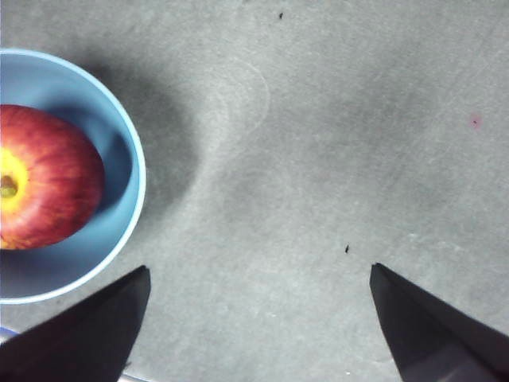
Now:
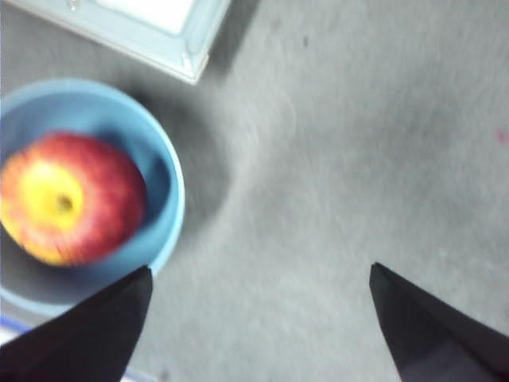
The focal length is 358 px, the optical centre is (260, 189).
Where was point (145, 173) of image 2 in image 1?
[102, 153]
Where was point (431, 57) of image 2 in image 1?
[409, 36]
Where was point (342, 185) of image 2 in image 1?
[315, 167]
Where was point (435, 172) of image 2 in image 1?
[408, 155]
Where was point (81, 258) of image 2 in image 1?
[30, 245]
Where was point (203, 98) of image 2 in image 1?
[169, 70]
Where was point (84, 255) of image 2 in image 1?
[31, 242]
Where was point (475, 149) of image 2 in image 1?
[449, 133]
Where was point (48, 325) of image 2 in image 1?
on the gripper
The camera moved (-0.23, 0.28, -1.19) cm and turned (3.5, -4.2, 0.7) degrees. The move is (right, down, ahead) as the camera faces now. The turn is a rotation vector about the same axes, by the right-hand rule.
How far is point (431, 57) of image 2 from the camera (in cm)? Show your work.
Same point in image 1: (409, 36)
Lens distortion: small
Without the rotation = (409, 36) rotated by (-3.5, 4.2, -0.7) degrees = (435, 55)
Shift in x = 435 − 431 = 4 px, too small to triangulate
Estimated depth ≈ 26.6 cm
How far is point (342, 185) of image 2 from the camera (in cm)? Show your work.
Same point in image 1: (315, 167)
Lens distortion: small
Without the rotation = (315, 167) rotated by (-3.5, 4.2, -0.7) degrees = (342, 188)
Shift in y = 188 − 185 = 3 px, too small to triangulate
Estimated depth ≈ 25.7 cm
